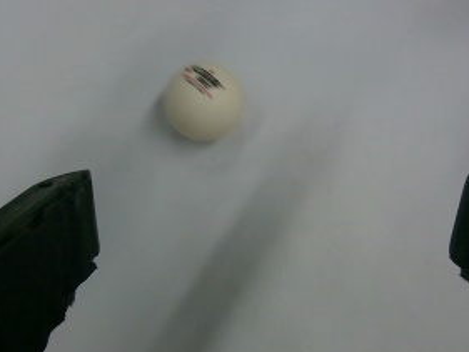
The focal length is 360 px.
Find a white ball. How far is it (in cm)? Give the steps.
Pixel: (202, 100)
Endpoints: (176, 129), (231, 74)
Apparent size = √((231 − 176)² + (129 − 74)²) = 78 px
Actual size ≈ 3.8 cm
Depth = focal length × actual size / apparent size = 360 × 3.8 / 78 = 17.5 cm
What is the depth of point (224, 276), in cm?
18.7
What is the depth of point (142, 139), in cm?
20.0
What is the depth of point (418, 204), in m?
0.200
